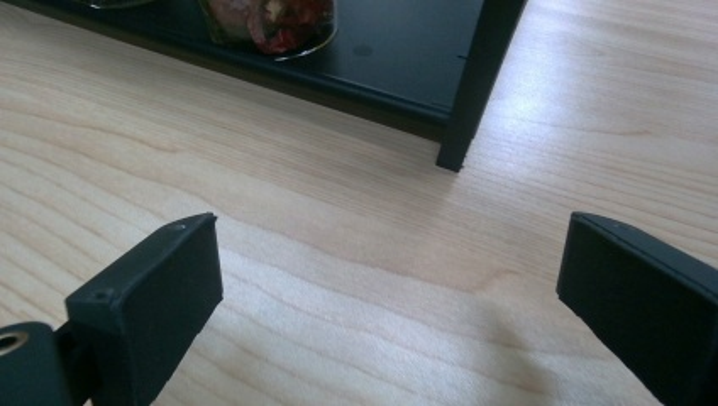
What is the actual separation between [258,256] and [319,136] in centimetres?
6.1

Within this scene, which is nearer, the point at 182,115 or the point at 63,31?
the point at 182,115

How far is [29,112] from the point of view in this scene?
162 mm

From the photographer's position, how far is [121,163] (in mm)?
146

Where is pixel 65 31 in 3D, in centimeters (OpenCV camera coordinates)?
(-16.2, -9.5, 20.3)

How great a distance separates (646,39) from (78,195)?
297 millimetres

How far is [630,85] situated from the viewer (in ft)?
0.610

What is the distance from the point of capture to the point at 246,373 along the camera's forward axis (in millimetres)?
101

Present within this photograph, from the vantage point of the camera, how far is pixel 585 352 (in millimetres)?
107

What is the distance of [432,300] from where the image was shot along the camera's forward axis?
4.54 inches

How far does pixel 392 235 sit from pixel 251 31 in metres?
0.112

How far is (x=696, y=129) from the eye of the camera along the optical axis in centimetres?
16.8

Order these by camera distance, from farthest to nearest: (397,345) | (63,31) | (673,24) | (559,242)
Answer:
(673,24) > (63,31) > (559,242) > (397,345)

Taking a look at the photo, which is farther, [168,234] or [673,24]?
[673,24]

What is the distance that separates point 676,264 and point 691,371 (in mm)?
17

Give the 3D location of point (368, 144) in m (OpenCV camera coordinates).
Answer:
(0.004, -0.024, 0.155)

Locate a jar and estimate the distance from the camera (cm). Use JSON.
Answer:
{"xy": [270, 24], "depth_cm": 16.2}

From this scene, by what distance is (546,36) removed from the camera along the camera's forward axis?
213mm
